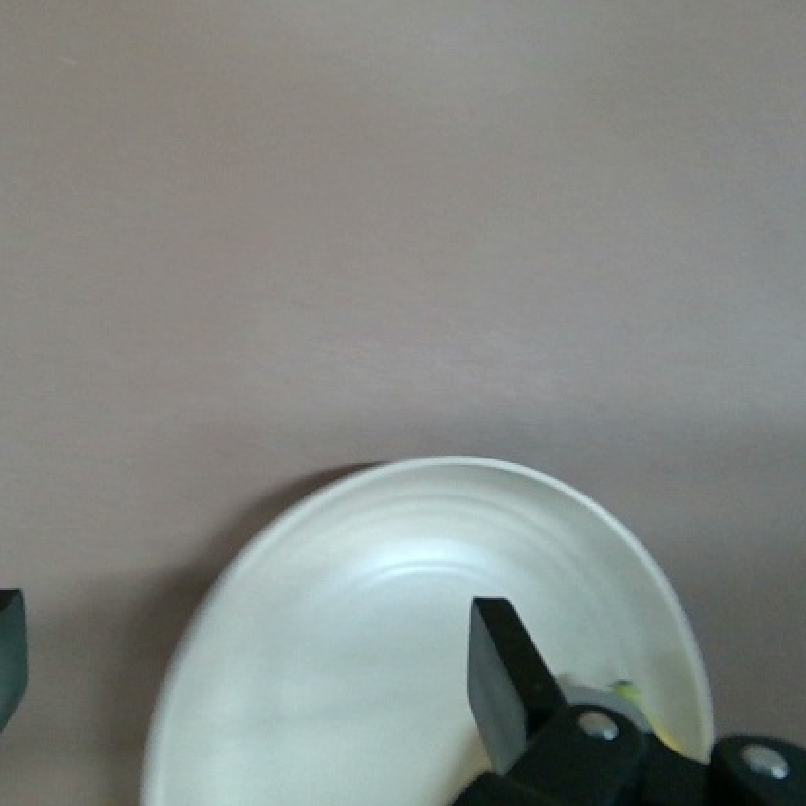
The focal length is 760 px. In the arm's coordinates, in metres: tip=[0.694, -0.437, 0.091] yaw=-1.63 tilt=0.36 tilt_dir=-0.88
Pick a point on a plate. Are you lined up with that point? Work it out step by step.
Plate: pixel (314, 690)
Spot straight below the gripper: (195, 575)
Error right in the image ≈ 0.038 m
Error up in the image ≈ -0.038 m
Image right, in the arm's axes = (cos(yaw), sin(yaw)) = (cos(-1.63), sin(-1.63)) = (-0.059, -0.998)
Image up, in the arm's axes = (-sin(yaw), cos(yaw)) = (0.998, -0.059)
Move = error right × image right + error up × image up = 0.038 × (-0.059, -0.998) + (-0.038) × (0.998, -0.059) = (-0.040, -0.036) m
Goal = tip + move = (0.694, -0.437) + (-0.040, -0.036) = (0.654, -0.473) m
Distance to move = √((-0.040)² + (-0.036)²) = 0.054 m
Lined up (within 0.02 m)? 0.054 ≥ 0.02, so no
